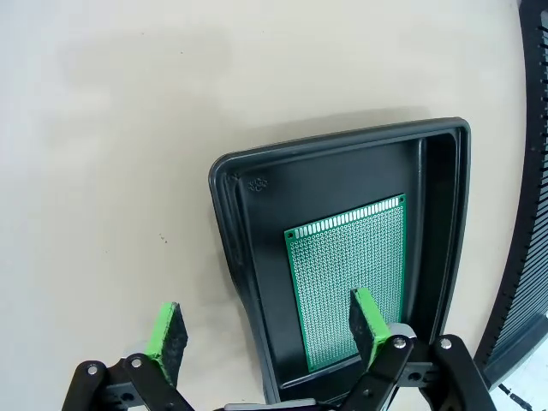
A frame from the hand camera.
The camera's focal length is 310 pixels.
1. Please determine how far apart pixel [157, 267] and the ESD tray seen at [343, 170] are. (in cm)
About 10.7 cm
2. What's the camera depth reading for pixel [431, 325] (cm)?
About 19.3 cm
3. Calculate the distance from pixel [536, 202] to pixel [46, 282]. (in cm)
About 37.2 cm
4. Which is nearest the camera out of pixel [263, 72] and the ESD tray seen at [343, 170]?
Pixel [263, 72]
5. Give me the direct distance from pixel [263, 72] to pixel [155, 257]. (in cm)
About 10.1 cm
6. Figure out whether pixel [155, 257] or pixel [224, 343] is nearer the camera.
Pixel [155, 257]
